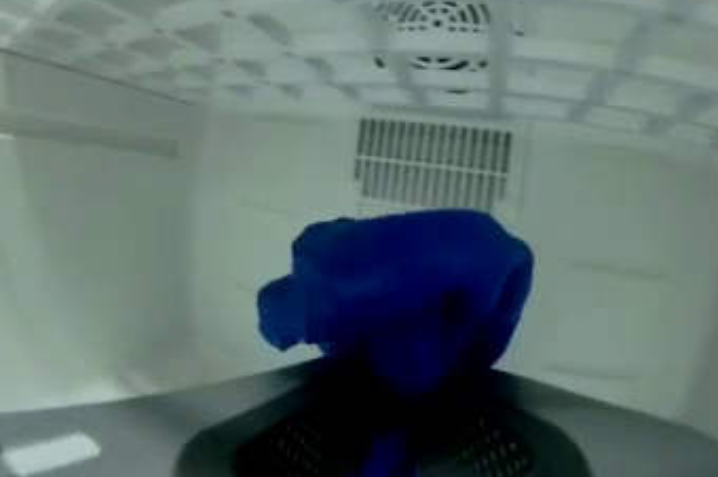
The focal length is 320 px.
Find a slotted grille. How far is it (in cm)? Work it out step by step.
Pixel: (433, 161)
Opposite edges: (356, 159), (510, 171)
Size in pixels = √((510 - 356)² + (171 - 159)²) = 154 px
True size ≈ 8.9 cm
Depth = focal length · true size / size in pixels = 320 · 8.9 / 154 = 18.5 cm
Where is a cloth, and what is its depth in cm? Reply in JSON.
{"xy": [398, 302], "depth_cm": 7.9}
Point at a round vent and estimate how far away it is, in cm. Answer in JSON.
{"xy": [438, 20], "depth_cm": 16.1}
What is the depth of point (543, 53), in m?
0.079
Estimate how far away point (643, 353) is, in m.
0.141
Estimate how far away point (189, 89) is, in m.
0.174
